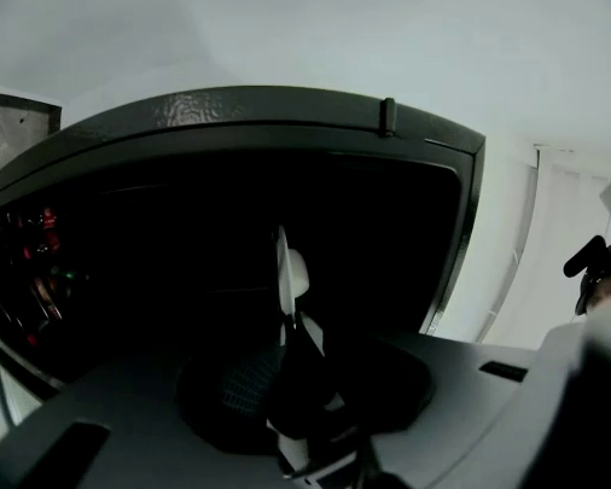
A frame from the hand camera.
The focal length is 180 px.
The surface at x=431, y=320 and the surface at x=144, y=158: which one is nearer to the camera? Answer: It's the surface at x=144, y=158.
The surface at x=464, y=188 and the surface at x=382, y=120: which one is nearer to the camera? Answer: It's the surface at x=382, y=120.
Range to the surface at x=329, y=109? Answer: Close to 72 millimeters.
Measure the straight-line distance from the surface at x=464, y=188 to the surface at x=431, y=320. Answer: 123 millimeters or so.
